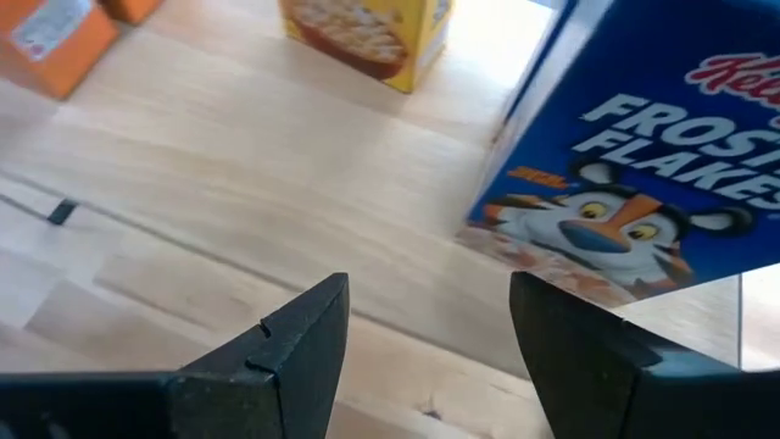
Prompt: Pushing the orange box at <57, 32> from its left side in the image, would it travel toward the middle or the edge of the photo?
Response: the middle

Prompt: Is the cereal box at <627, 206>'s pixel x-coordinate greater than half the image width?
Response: yes

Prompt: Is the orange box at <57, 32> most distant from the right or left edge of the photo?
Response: right

